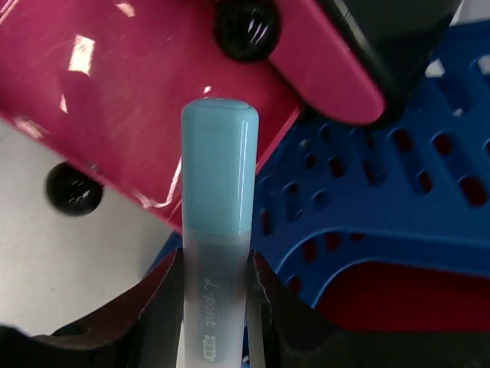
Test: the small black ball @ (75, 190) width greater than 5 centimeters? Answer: no
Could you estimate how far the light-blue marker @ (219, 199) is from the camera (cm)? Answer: 12.8
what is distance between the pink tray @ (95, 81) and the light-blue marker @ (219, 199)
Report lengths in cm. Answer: 14.1
